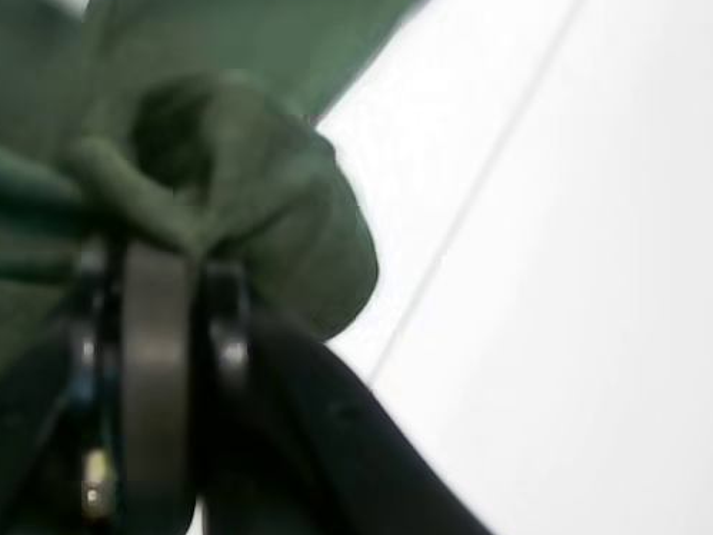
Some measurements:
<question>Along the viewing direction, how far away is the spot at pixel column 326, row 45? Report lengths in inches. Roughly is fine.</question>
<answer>Around 13 inches.</answer>
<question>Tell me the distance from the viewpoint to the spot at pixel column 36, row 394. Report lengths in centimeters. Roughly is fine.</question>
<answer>8 centimeters, roughly.</answer>
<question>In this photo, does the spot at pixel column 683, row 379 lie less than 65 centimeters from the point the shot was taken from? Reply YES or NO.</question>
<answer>YES.</answer>
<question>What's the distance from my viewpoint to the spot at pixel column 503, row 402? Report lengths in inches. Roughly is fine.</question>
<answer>It's about 13 inches away.</answer>
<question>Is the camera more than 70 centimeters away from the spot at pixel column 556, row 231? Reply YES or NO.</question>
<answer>NO.</answer>
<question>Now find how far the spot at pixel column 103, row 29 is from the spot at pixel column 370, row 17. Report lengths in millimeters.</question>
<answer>I'd say 111 millimeters.</answer>
